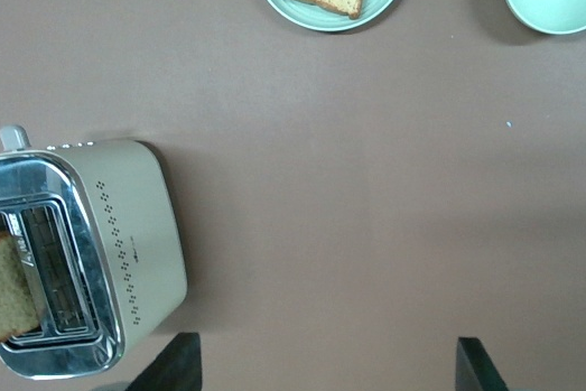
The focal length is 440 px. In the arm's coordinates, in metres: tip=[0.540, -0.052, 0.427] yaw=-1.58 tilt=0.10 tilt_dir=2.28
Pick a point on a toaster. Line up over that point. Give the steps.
Toaster: pixel (85, 208)
Going straight down, the gripper lands at: (373, 193)
Offset right in the image ≈ -0.287 m
Offset up in the image ≈ 0.010 m (measured in the arm's xy plane; from this camera angle, the point appears below the landing spot)
Image right, in the arm's axes = (cos(yaw), sin(yaw)) = (cos(-1.58), sin(-1.58)) = (-0.009, -1.000)
Image up, in the arm's axes = (-sin(yaw), cos(yaw)) = (1.000, -0.009)
Move = offset right × image right + offset up × image up = -0.287 × (-0.009, -1.000) + 0.010 × (1.000, -0.009) = (0.013, 0.287) m
Goal = tip + move = (0.540, -0.052) + (0.013, 0.287) = (0.553, 0.235) m
Length of the move = √(0.013² + 0.287²) = 0.287 m
Lined up already (within 0.02 m)? 0.287 ≥ 0.02, so no
